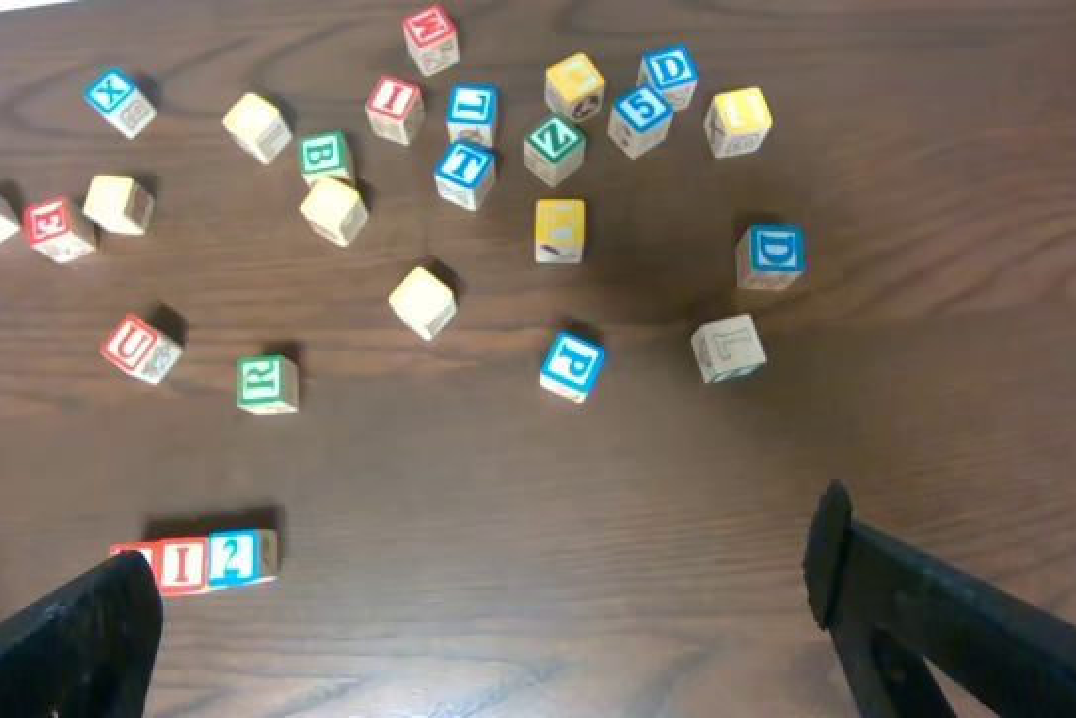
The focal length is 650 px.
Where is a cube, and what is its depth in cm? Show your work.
Location: (730, 358)
Opposite edges: (719, 322), (737, 375)
Size in the image = sqrt((737 - 719)^2 + (375 - 322)^2) = 56 px
True size ≈ 3.3 cm
Distance from the camera = focal length * true size / size in the image = 650 * 3.3 / 56 = 38.3 cm
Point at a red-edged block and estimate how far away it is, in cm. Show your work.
Location: (186, 551)
Opposite edges: (183, 539), (183, 593)
Size in the image = 593 - 539 = 54 px
True size ≈ 3.0 cm
Distance from the camera = focal length * true size / size in the image = 650 * 3.0 / 54 = 36.1 cm
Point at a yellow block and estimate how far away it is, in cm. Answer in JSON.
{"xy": [576, 78], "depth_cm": 43.6}
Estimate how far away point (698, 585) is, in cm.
37.3
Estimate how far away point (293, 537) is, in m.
0.400
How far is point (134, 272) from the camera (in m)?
0.459
